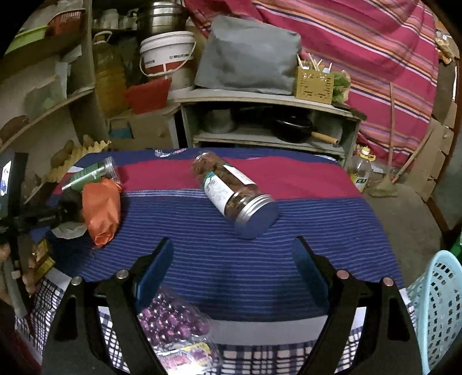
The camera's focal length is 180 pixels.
Turning the camera which way, right or left, would fail to move the basket located at (315, 86) toward the centre of the frame?

left

Would the basket located at (315, 86) be right of centre in a horizontally flipped copy of this image?

no

